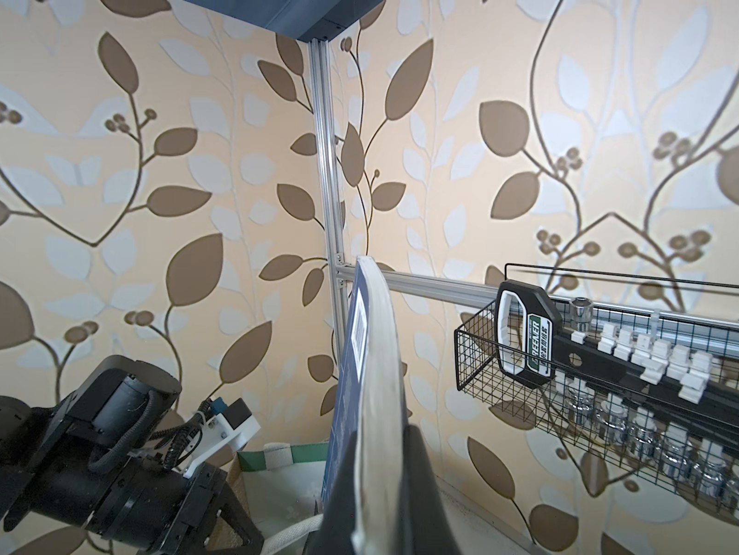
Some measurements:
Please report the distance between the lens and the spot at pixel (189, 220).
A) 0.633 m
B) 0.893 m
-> A
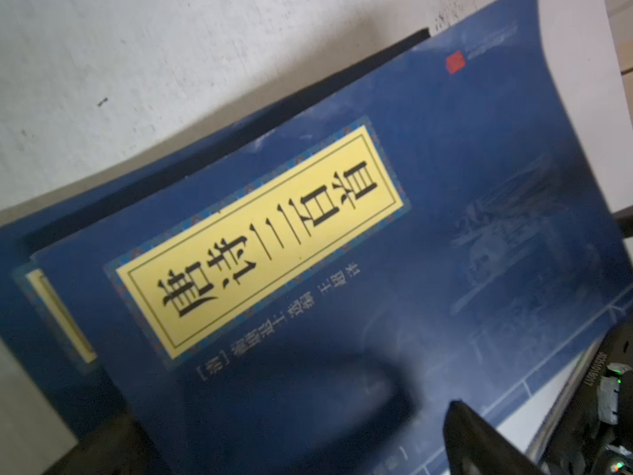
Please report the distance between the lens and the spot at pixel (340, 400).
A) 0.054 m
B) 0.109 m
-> B
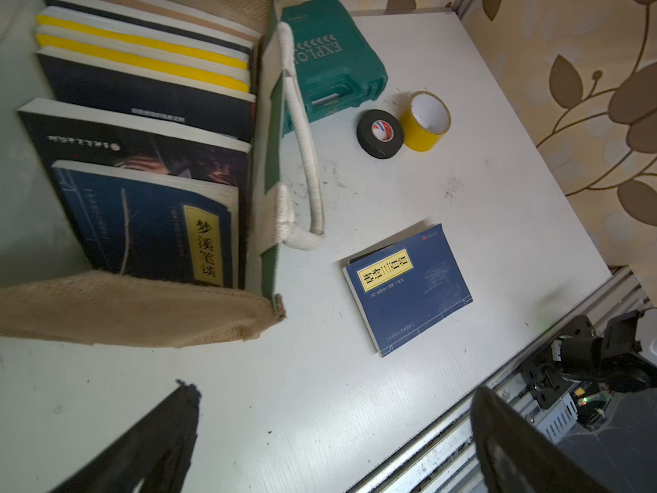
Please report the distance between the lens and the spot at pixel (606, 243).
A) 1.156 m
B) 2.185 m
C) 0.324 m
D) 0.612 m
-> D
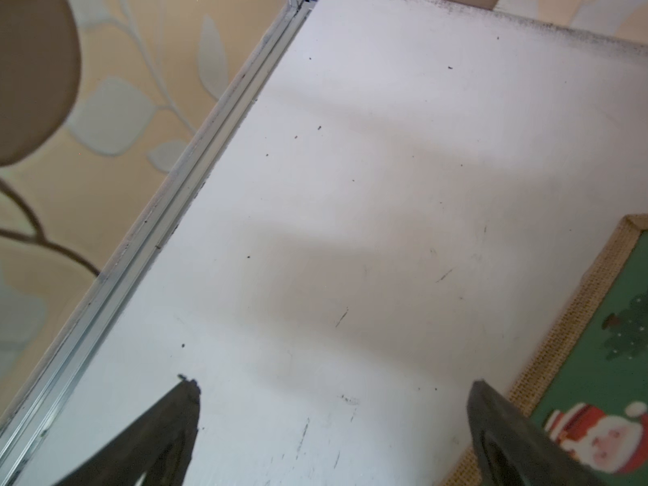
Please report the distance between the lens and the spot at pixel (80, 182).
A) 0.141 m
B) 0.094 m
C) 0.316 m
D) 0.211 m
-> D
